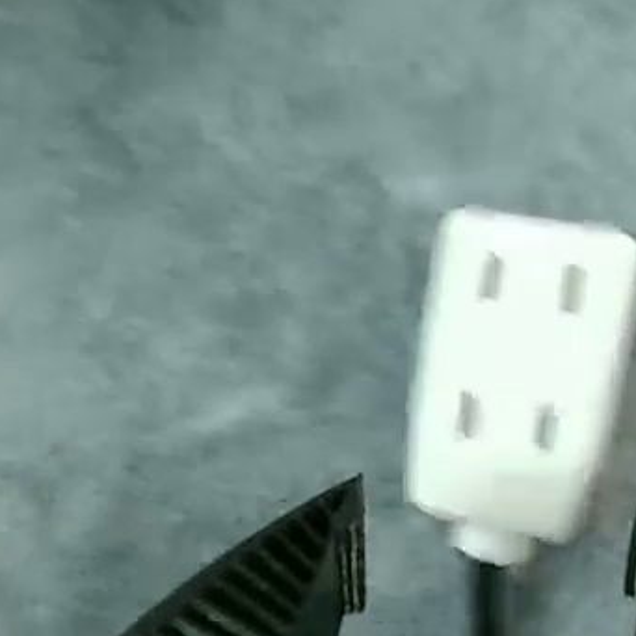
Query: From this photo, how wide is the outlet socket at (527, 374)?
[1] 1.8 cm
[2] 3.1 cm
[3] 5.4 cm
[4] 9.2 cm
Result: 2
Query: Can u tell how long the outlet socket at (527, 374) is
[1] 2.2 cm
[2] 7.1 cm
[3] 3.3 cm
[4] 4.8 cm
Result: 4
